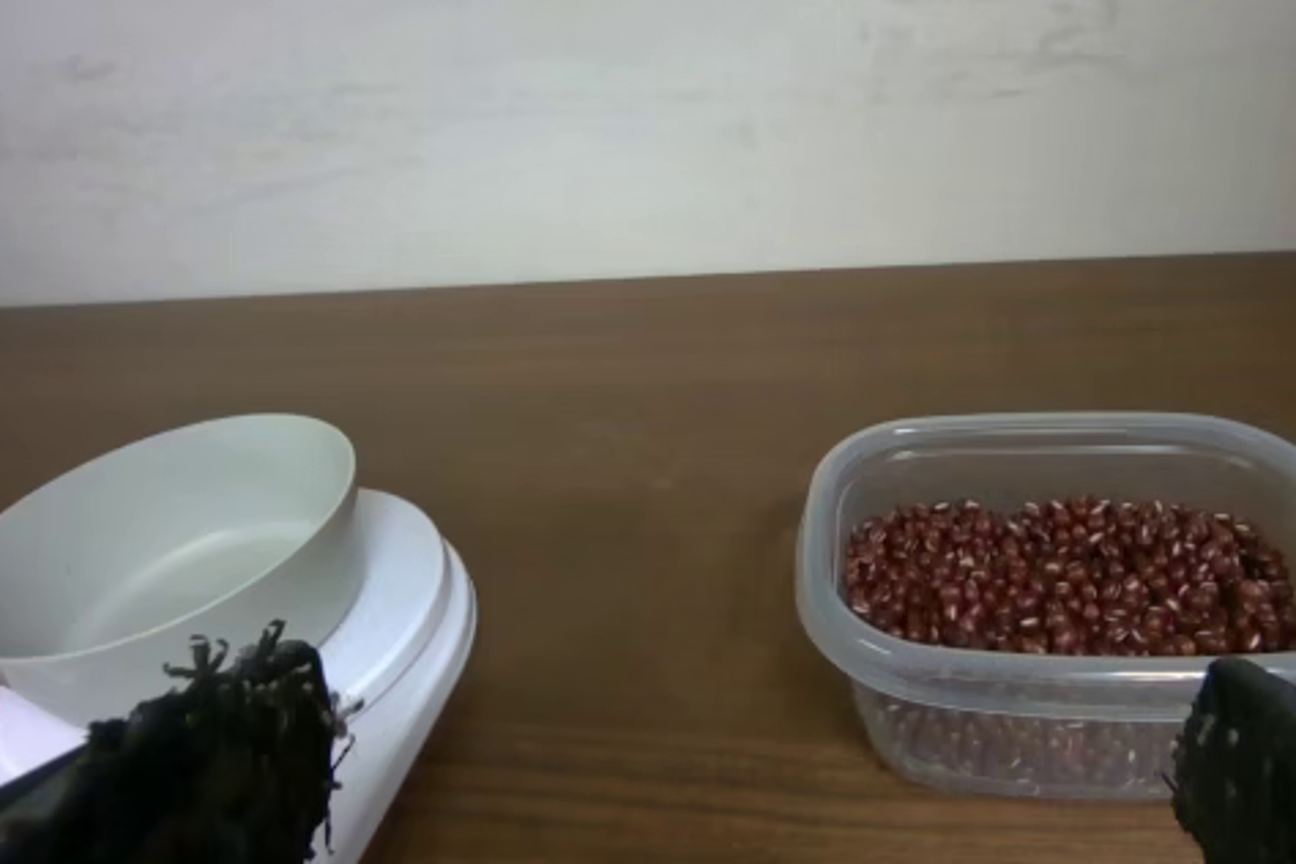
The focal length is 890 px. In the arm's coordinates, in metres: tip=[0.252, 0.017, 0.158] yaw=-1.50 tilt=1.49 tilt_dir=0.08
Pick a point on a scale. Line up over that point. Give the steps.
Scale: at (397, 646)
Where the gripper would land: below the picture
Gap right in the picture ≈ -0.136 m
Gap up in the picture ≈ 0.143 m
Picture right, in the arm's axes = (cos(yaw), sin(yaw)) = (cos(-1.50), sin(-1.50)) = (0.071, -0.997)
Picture up, in the arm's axes = (-sin(yaw), cos(yaw)) = (0.997, 0.071)
Move = gap right × picture right + gap up × picture up = -0.136 × (0.071, -0.997) + 0.143 × (0.997, 0.071) = (0.133, 0.146) m
Goal = tip + move = (0.252, 0.017) + (0.133, 0.146) = (0.385, 0.163) m
Distance to move = √(0.133² + 0.146²) = 0.197 m
Lined up before moving (within 0.02 m)? 0.197 ≥ 0.02, so no
